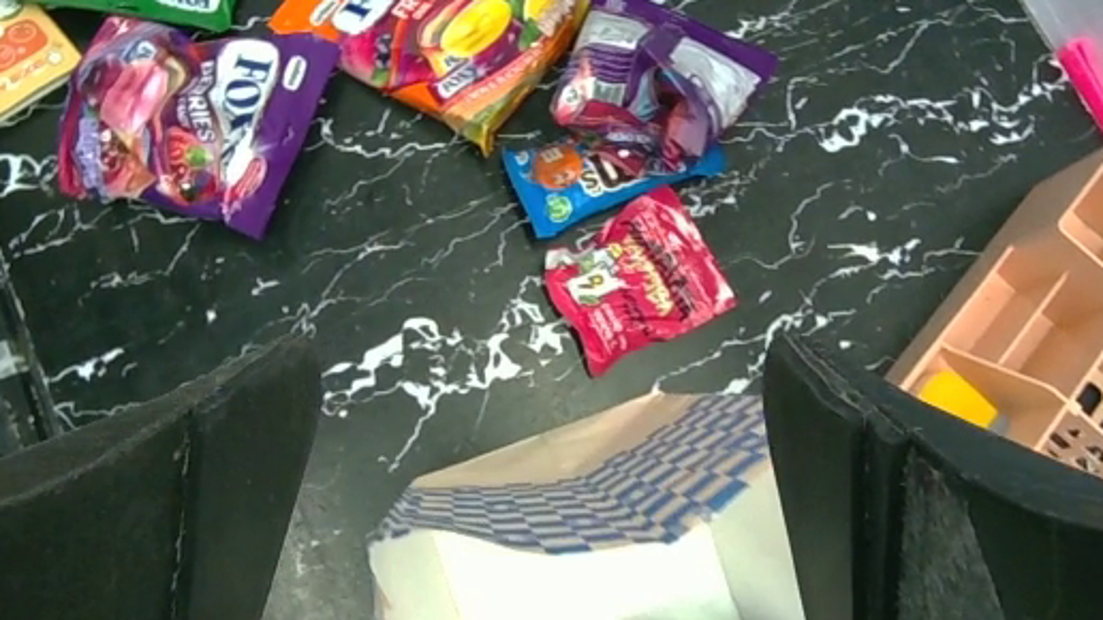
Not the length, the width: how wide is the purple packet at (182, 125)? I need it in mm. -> 137mm
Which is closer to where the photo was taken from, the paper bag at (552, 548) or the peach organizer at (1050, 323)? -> The paper bag
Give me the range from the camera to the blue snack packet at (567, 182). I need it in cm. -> 51.8cm
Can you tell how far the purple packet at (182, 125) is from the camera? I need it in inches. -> 19.3in
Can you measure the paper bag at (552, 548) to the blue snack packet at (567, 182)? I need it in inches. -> 12.7in
